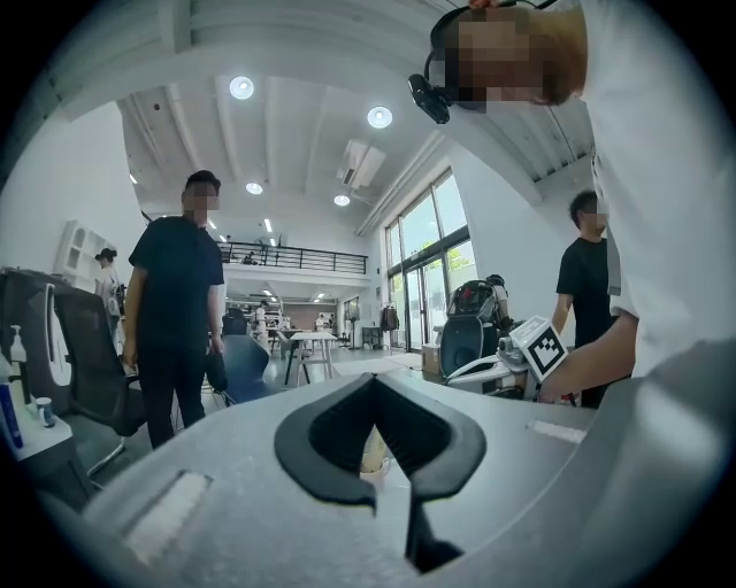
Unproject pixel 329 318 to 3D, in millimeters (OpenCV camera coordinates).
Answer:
(-1651, 1210, 6979)

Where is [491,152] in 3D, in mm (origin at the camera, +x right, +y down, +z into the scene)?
(1100, -1243, 1122)

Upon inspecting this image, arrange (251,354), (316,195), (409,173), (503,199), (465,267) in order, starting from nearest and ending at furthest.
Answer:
1. (251,354)
2. (503,199)
3. (465,267)
4. (409,173)
5. (316,195)

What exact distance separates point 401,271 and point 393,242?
1292 mm

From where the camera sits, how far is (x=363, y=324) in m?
6.368

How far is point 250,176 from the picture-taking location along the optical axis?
16.039 feet

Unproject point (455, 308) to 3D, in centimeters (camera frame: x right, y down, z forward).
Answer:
(71.0, 15.6, 133.5)

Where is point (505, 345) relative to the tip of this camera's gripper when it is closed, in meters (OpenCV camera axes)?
(0.231, 0.045, 0.142)

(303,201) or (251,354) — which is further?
(303,201)

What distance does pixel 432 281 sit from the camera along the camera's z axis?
416.1 cm

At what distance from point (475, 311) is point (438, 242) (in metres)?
3.115

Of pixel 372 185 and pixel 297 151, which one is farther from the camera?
pixel 372 185

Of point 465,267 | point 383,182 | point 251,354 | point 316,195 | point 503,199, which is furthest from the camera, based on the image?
point 316,195

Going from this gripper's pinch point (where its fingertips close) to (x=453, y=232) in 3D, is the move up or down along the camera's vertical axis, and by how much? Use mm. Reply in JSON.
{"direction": "up", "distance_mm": 1293}

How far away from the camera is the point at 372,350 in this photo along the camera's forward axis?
5406mm

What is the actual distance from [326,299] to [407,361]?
14.861 feet

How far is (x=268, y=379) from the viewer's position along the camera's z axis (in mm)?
2387

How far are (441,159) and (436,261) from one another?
2.486 metres

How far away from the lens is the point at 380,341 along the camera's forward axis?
574.4cm

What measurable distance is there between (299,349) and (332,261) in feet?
15.827

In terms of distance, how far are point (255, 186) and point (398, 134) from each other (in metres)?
4.333

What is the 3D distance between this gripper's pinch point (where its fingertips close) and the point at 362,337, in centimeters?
625.7

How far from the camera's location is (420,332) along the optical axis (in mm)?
4450

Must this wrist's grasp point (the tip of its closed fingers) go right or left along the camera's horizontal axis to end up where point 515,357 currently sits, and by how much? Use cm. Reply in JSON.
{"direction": "right", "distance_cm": 21.8}

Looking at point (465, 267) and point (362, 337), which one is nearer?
point (465, 267)

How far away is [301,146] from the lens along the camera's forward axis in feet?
13.455

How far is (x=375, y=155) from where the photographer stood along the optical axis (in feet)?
12.853
